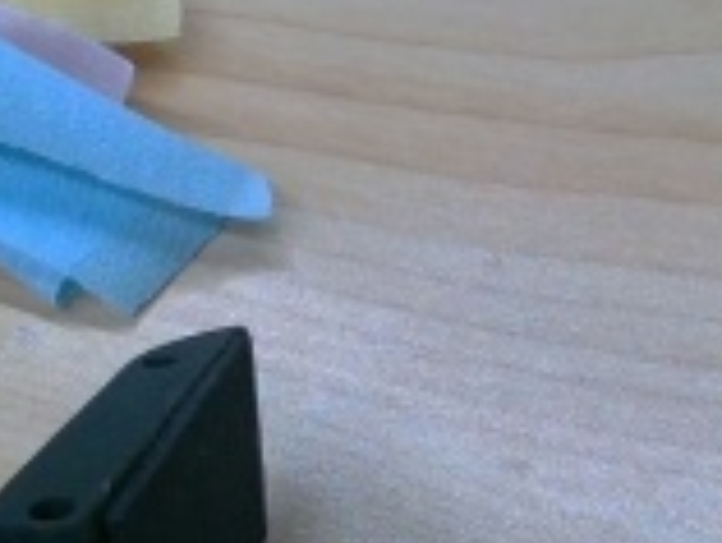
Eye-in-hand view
pixel (310, 11) camera range = 146 mm
pixel (310, 11)–pixel (572, 177) distance = 46 mm
lens-to-pixel (186, 11) distance = 148 mm
direct distance pixel (618, 121)–pixel (494, 508) = 55 mm
estimated 3D distance, pixel (186, 11) to pixel (103, 218) = 41 mm
pixel (494, 508) observed depth = 101 mm
closer to viewer pixel (406, 494) vs pixel (618, 121) = pixel (406, 494)
